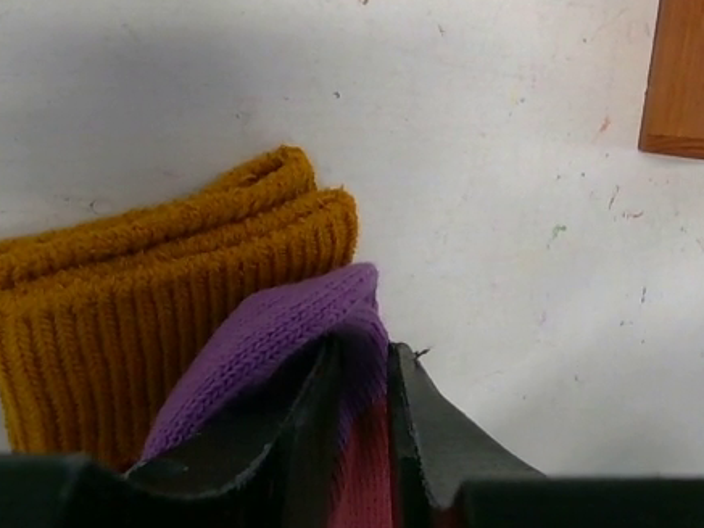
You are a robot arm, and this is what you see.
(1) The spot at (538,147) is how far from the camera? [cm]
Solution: 19.2 centimeters.
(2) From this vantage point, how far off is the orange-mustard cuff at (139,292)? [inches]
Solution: 4.7 inches.
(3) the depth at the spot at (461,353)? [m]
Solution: 0.195 meters.
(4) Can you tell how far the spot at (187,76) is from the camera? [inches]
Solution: 5.1 inches.
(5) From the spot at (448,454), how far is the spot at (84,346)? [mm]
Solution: 72 millimeters.
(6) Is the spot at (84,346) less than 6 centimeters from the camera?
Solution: No.
